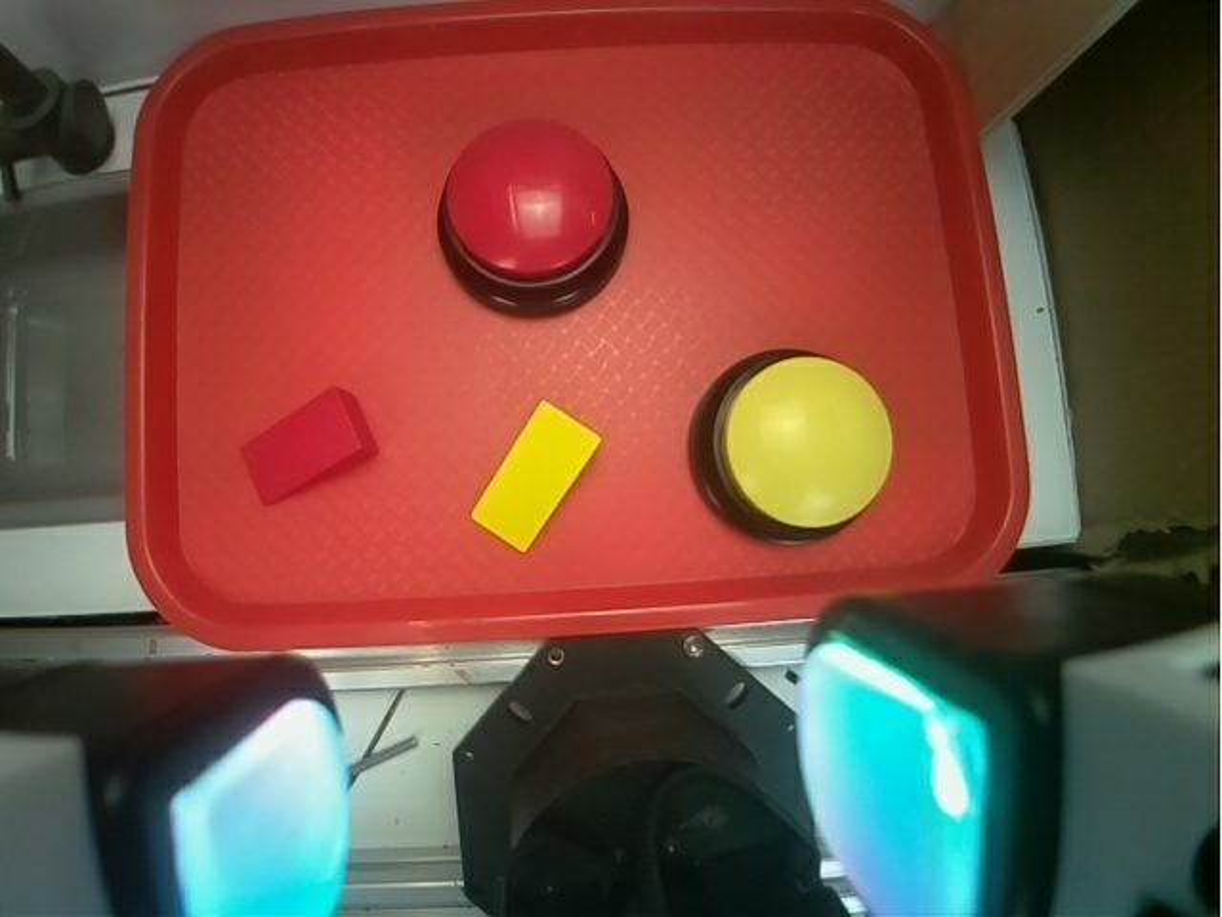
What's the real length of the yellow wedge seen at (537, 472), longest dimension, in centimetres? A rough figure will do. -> Approx. 6 cm.
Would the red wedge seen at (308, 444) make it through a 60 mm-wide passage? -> Yes.
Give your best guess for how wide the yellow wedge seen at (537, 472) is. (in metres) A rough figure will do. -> Approx. 0.03 m.
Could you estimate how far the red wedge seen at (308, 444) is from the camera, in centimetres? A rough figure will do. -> Approx. 27 cm.
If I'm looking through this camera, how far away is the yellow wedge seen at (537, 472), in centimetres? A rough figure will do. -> Approx. 27 cm.
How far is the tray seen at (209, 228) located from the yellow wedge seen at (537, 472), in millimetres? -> Approx. 198 mm.
